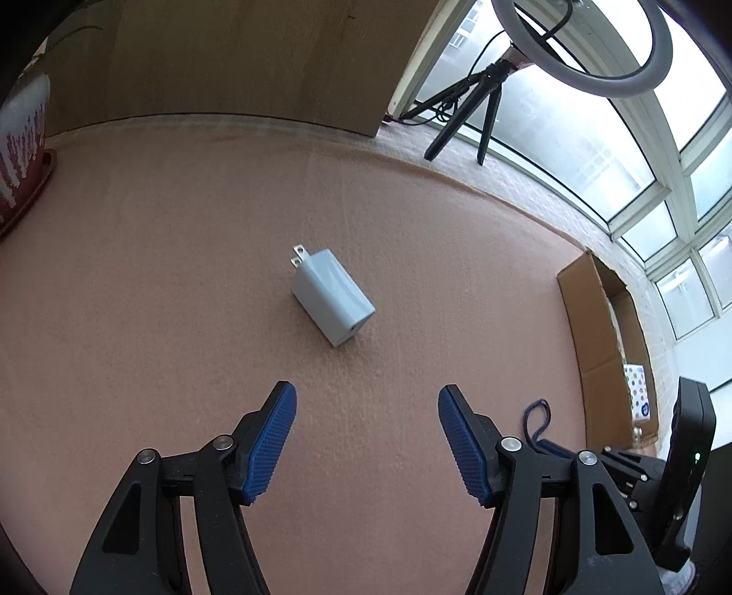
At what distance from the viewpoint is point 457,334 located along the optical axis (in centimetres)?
20.9

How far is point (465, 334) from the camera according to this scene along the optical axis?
0.21 meters

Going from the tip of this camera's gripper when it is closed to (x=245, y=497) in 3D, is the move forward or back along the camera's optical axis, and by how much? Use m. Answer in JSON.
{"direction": "back", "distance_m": 0.073}

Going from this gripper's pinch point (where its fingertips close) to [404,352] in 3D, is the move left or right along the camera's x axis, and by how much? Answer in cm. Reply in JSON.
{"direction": "right", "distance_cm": 2.6}

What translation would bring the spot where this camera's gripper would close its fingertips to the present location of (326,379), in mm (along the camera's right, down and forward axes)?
(-23, 3, 27)

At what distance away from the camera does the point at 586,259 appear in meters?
0.27

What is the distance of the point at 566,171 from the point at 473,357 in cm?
65.8

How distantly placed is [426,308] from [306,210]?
0.12 meters

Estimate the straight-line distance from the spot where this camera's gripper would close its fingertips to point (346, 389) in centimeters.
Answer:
3.2

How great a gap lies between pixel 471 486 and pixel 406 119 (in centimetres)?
47.0

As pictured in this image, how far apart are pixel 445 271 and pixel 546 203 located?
1.407 ft

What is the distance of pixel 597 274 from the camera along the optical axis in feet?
0.83

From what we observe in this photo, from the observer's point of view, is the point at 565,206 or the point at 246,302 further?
the point at 565,206

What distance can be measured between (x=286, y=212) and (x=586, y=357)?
348 mm

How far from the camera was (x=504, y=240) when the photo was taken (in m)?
0.30

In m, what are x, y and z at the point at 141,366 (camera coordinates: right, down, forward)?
(-0.126, 0.030, 0.118)

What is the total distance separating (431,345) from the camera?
19.5 cm

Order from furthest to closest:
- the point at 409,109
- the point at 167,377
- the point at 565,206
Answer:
the point at 565,206
the point at 409,109
the point at 167,377

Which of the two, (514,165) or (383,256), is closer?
(383,256)

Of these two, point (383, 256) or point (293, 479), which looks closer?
point (293, 479)

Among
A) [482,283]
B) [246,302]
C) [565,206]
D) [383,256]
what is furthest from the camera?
[565,206]

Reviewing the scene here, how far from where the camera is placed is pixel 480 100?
0.882 feet

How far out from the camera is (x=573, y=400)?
23.2 cm

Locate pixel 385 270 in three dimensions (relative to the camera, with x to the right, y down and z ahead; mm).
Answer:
(15, -32, 210)

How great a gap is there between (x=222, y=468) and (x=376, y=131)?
0.37 m

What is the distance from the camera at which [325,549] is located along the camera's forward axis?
11.2cm

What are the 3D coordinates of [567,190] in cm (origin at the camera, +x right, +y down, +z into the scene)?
(54.9, -33.5, 56.6)
